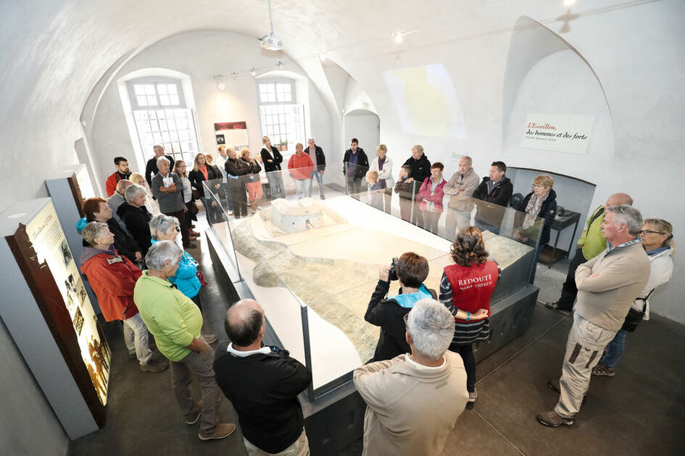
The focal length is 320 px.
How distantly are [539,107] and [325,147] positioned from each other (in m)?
7.77

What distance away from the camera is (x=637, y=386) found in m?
3.03

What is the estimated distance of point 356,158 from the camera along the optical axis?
7.13 metres

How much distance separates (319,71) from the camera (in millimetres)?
9766

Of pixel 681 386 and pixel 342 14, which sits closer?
pixel 681 386

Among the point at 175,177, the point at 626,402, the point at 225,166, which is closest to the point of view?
the point at 626,402

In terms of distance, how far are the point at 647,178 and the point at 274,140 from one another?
396 inches

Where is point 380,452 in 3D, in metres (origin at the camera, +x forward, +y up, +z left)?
(1.54, -1.09, -0.18)

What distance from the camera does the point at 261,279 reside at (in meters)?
2.97

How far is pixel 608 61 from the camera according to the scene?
12.7 feet

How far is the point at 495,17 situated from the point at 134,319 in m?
5.70

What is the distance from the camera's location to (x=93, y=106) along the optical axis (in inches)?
306

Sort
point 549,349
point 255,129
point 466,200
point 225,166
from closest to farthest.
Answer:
point 549,349
point 466,200
point 225,166
point 255,129

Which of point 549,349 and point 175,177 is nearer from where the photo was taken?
point 549,349

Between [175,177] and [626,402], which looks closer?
[626,402]

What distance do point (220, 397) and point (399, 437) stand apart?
219 centimetres

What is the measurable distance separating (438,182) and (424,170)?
77cm

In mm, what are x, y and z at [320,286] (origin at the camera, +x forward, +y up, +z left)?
(3277, -606, 223)

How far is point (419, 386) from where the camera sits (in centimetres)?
132

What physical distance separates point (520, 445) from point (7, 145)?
5009 mm

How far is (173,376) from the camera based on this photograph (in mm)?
2482

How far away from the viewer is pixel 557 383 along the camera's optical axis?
2984 mm

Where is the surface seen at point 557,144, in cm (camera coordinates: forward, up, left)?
(516, 135, -346)
